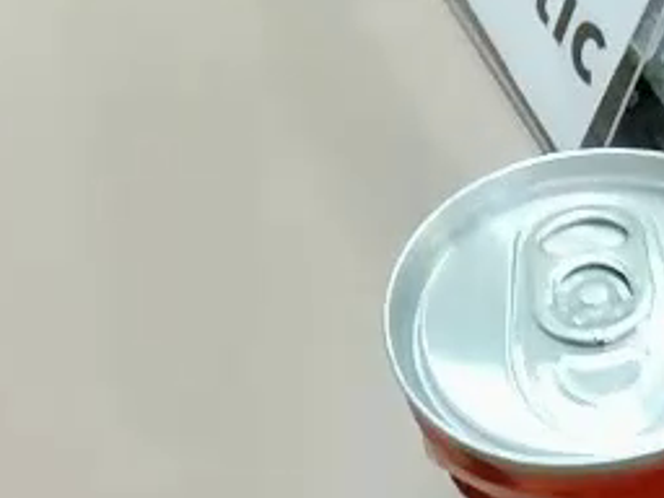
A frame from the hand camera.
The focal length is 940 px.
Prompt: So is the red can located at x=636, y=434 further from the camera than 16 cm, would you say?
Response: No.

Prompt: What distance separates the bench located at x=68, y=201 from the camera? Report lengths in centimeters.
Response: 28.7 cm.

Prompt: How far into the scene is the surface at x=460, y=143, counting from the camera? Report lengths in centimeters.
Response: 27.3 cm.

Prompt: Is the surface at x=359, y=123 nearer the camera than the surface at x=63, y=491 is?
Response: No.

